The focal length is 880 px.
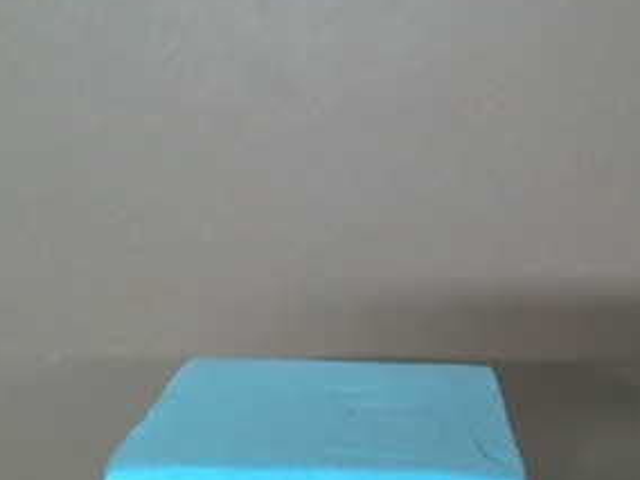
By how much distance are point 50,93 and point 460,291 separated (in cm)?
12.4

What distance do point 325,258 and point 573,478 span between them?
0.089 m

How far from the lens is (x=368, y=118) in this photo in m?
0.229

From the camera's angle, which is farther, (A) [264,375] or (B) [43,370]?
(B) [43,370]

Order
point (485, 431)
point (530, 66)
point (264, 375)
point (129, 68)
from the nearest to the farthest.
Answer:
point (485, 431) → point (264, 375) → point (530, 66) → point (129, 68)

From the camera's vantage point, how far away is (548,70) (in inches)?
8.61

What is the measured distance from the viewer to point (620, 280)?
220mm

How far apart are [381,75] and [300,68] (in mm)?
21

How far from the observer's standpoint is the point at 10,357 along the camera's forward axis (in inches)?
10.07

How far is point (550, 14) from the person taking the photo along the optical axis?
8.56 inches

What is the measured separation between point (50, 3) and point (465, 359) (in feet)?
0.482

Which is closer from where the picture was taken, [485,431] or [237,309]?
[485,431]

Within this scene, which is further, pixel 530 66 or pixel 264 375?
pixel 530 66

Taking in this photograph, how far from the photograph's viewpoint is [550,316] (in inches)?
8.84

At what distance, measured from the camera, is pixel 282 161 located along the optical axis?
235 millimetres

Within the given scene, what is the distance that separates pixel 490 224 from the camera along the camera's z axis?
8.87 inches

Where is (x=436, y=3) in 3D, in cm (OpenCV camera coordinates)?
(3.0, -6.0, 22.3)

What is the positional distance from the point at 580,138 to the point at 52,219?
14.5 centimetres

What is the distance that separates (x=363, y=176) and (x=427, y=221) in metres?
0.020

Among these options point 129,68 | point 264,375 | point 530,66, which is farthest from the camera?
point 129,68

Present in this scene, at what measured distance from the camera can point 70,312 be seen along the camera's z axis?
9.87 inches

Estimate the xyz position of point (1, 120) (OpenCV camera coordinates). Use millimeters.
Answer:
(-87, -33, 249)

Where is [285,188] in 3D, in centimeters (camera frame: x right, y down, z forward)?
(-0.9, -1.4, 23.5)
